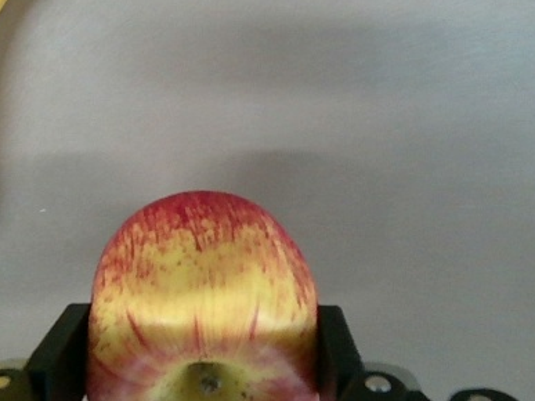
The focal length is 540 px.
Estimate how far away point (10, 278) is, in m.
0.252
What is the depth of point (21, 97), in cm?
23.8
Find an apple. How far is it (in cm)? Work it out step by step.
Location: (199, 376)
Opposite edges: (89, 330), (315, 330)
Span in pixels = 315 - 89 = 226 px
Real span ~ 5.7 cm
Depth = focal length * real span / span in pixels = 540 * 5.7 / 226 = 13.6 cm
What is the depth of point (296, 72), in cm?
25.0
